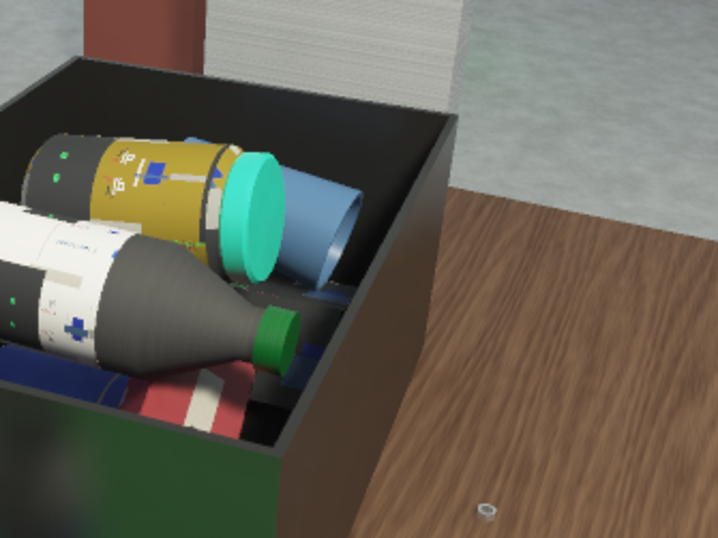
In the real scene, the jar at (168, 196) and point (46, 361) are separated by 5 in, point to point.
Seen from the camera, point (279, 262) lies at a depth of 29 in.
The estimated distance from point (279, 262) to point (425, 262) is 4 in.
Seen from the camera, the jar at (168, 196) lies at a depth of 24 in.
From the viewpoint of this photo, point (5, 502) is 19 in away.
